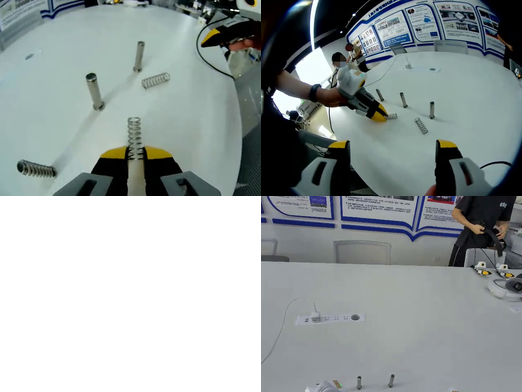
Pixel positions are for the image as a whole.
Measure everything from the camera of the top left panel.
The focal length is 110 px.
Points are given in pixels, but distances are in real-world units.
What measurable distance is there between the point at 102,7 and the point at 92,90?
1.08m

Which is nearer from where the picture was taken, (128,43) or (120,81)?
(120,81)

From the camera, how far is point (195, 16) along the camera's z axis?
344.0 cm

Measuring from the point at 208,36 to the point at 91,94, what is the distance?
0.21 metres

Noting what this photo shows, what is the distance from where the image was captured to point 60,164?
3.99 inches

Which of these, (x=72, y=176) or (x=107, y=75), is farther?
(x=107, y=75)

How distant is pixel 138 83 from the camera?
0.620 feet

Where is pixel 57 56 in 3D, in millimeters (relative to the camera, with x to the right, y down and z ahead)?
(-188, -106, 231)

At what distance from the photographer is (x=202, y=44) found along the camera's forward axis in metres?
0.15

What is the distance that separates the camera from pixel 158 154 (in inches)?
3.40

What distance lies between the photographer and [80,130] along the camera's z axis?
13.3 cm

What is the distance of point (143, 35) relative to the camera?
0.32 metres

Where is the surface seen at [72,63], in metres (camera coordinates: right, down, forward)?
(-0.128, -0.075, 0.214)

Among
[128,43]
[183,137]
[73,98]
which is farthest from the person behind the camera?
[128,43]

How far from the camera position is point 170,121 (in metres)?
0.15

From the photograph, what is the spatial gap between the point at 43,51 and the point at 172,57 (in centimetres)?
38.0

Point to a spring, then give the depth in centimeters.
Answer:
(134, 132), 13.7 centimeters

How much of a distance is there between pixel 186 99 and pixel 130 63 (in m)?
0.13
